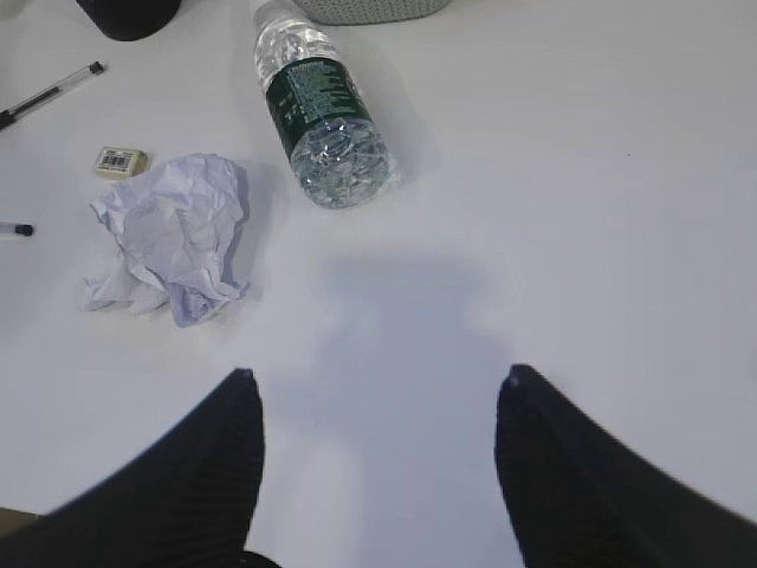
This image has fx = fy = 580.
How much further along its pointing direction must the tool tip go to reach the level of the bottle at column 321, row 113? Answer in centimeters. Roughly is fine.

25 cm

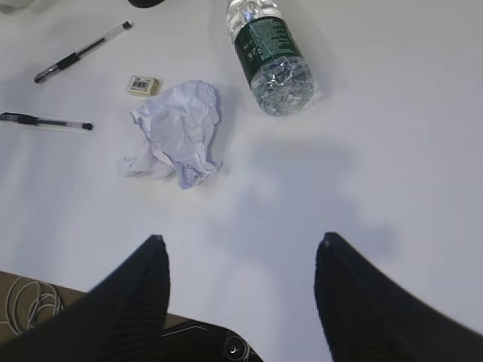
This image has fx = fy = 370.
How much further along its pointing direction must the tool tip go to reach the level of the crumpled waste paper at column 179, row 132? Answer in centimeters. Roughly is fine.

24 cm

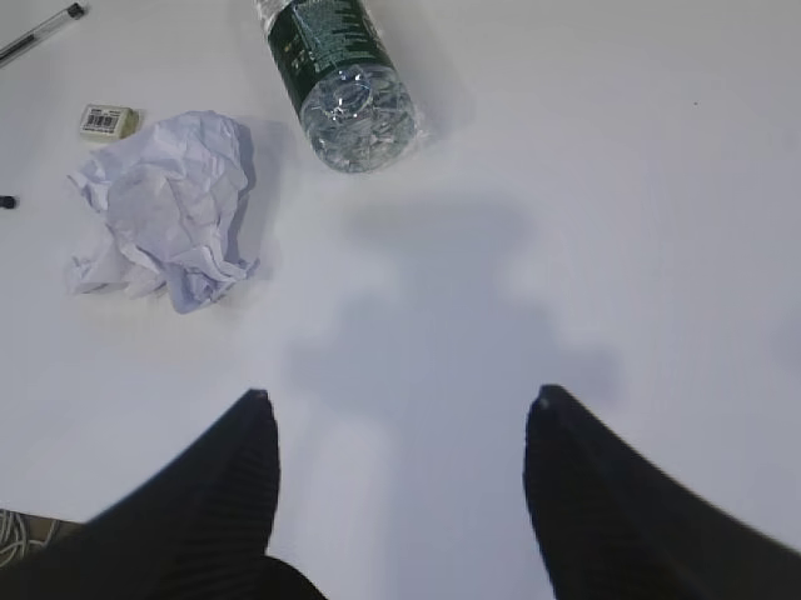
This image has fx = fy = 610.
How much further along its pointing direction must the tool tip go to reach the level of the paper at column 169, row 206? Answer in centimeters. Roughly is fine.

21 cm

